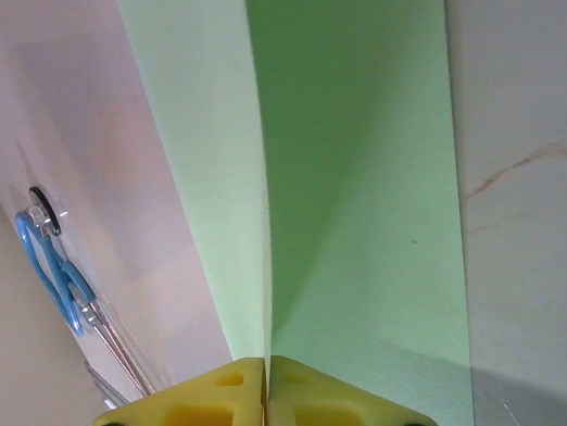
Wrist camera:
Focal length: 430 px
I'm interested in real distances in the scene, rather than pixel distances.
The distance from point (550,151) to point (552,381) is 0.045m.
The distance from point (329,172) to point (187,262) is 0.107m.
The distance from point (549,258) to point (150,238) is 0.168m.
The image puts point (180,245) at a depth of 0.179m.
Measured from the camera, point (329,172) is 0.094m away.
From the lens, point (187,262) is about 0.182m away.
